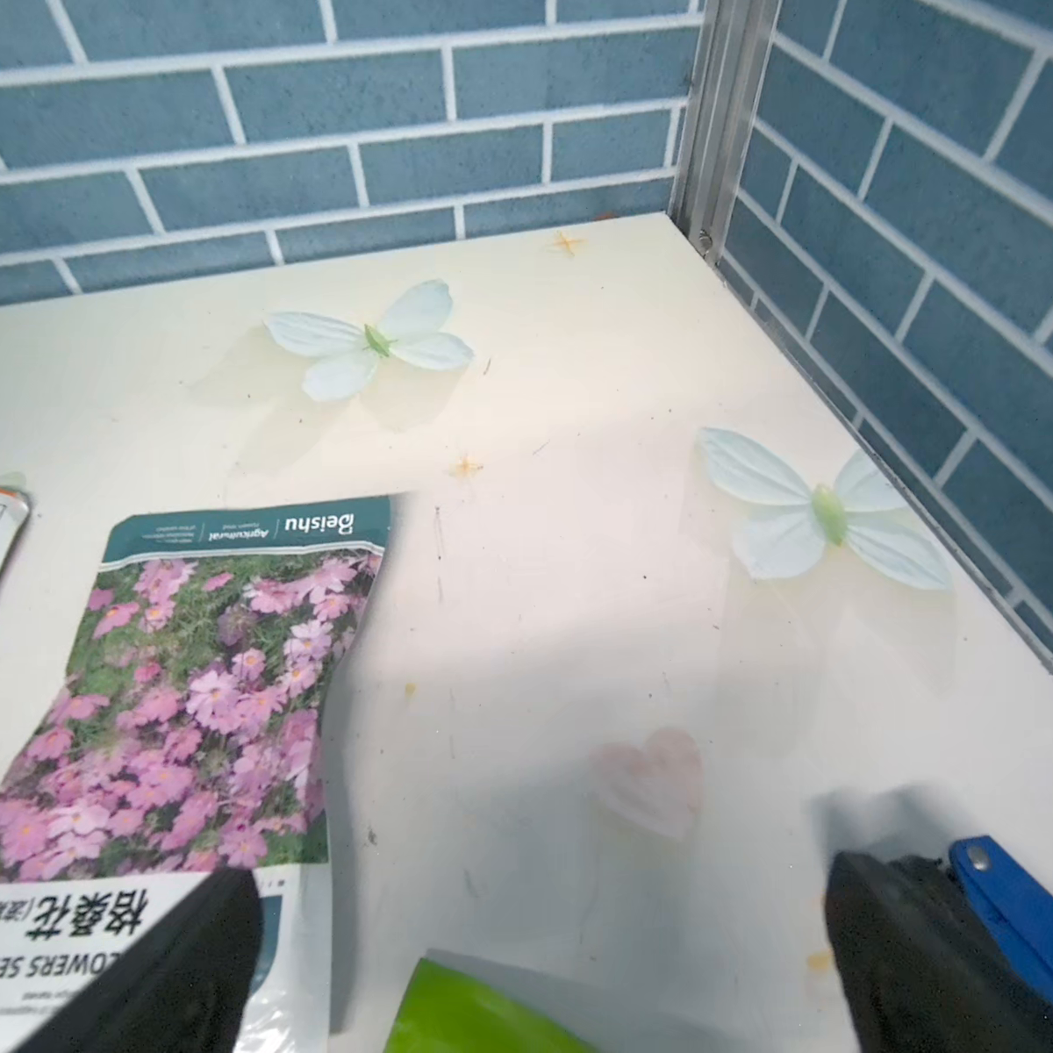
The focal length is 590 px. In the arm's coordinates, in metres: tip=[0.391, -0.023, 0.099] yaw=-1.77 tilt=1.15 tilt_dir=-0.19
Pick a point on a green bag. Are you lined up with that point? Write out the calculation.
Green bag: at (478, 1012)
Spot straight below the gripper: (529, 958)
Gap right in the image ≈ -0.013 m
Gap up in the image ≈ -0.012 m
Image right, in the arm's axes = (cos(yaw), sin(yaw)) = (cos(-1.77), sin(-1.77)) = (-0.198, -0.980)
Image up, in the arm's axes = (-sin(yaw), cos(yaw)) = (0.980, -0.198)
Move = gap right × image right + gap up × image up = -0.013 × (-0.198, -0.980) + (-0.012) × (0.980, -0.198) = (-0.009, 0.015) m
Target = tip + move = (0.391, -0.023) + (-0.009, 0.015) = (0.382, -0.008) m
Length of the move = √((-0.009)² + 0.015²) = 0.017 m
Lined up (within 0.02 m)? 0.017 < 0.02, so yes
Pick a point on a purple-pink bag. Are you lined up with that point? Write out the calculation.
Purple-pink bag: at (187, 711)
Spot straight below the gripper: (529, 958)
Gap right in the image ≈ -0.112 m
Gap up in the image ≈ 0.061 m
Image right, in the arm's axes = (cos(yaw), sin(yaw)) = (cos(-1.77), sin(-1.77)) = (-0.198, -0.980)
Image up, in the arm's axes = (-sin(yaw), cos(yaw)) = (0.980, -0.198)
Move = gap right × image right + gap up × image up = -0.112 × (-0.198, -0.980) + 0.061 × (0.980, -0.198) = (0.082, 0.098) m
Target = tip + move = (0.391, -0.023) + (0.082, 0.098) = (0.473, 0.075) m
Length of the move = √(0.082² + 0.098²) = 0.128 m
Lined up (within 0.02 m)? 0.128 ≥ 0.02, so no
